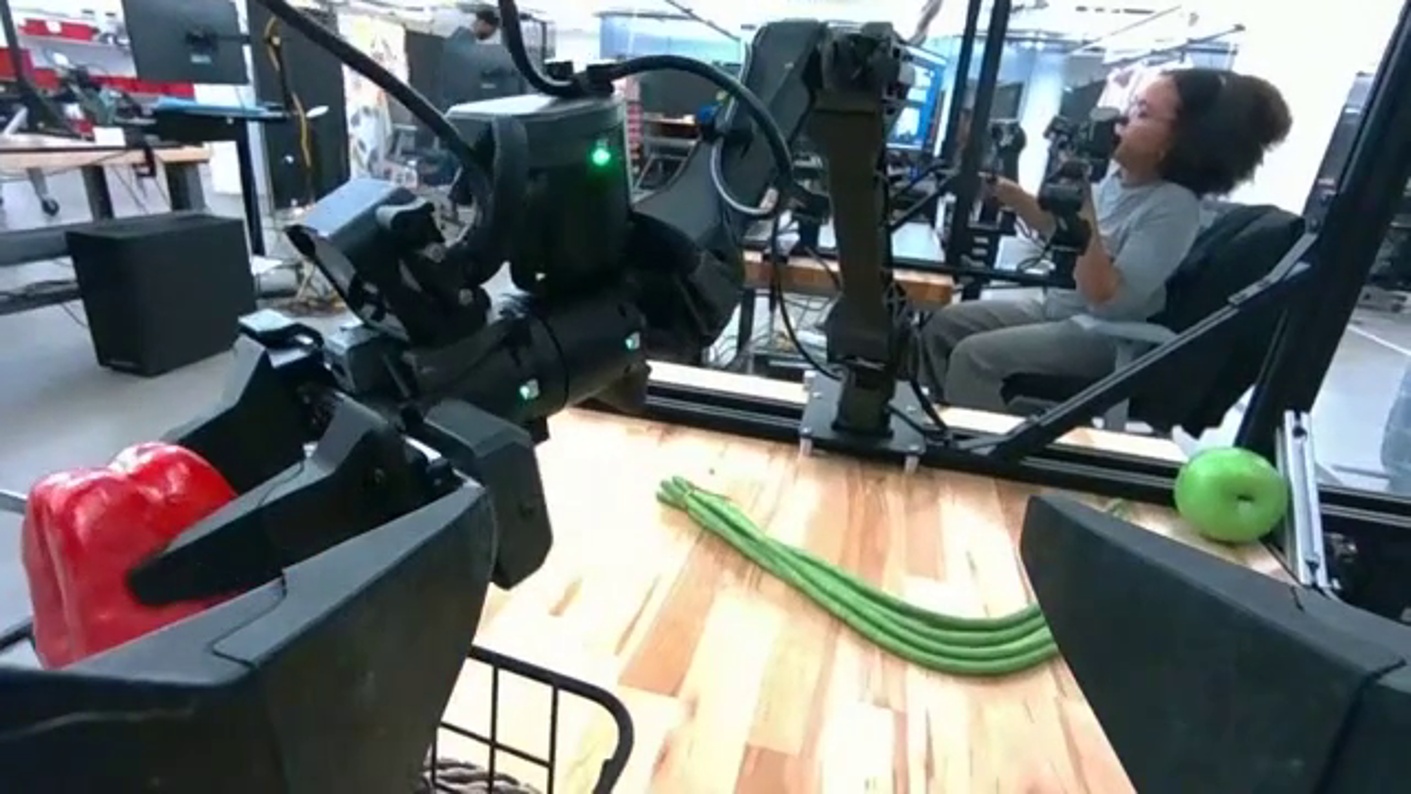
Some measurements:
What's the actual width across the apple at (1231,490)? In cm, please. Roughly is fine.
9 cm
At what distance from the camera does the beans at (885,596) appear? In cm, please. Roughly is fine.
50 cm
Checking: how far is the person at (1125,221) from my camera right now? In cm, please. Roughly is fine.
168 cm
